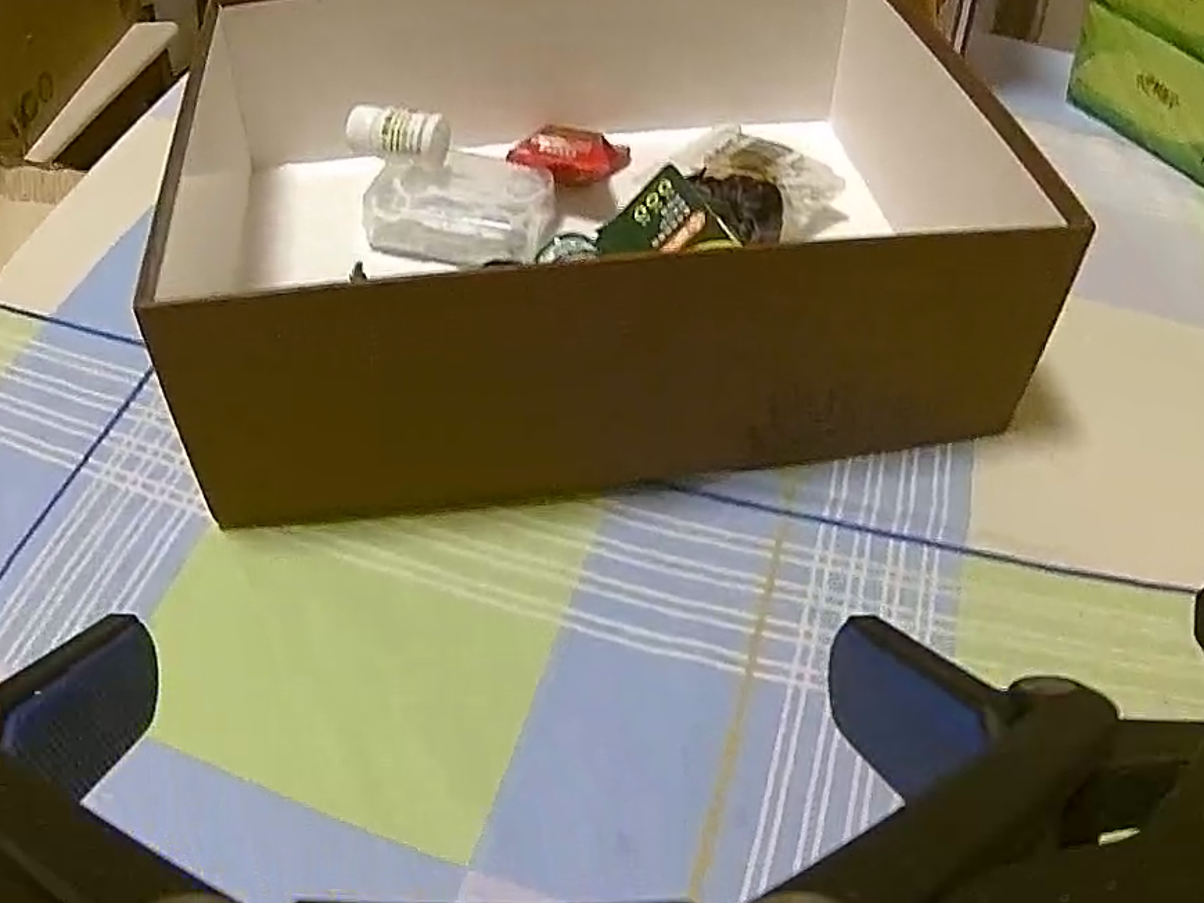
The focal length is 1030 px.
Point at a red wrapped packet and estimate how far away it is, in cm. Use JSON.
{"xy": [565, 151], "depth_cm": 50.3}
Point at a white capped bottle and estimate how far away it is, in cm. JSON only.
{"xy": [398, 132], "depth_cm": 48.7}
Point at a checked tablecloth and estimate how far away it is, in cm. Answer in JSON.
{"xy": [457, 683], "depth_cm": 34.8}
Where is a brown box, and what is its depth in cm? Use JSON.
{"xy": [611, 380], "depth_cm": 35.6}
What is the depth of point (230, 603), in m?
0.374
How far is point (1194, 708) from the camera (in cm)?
31.3
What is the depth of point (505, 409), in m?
0.361
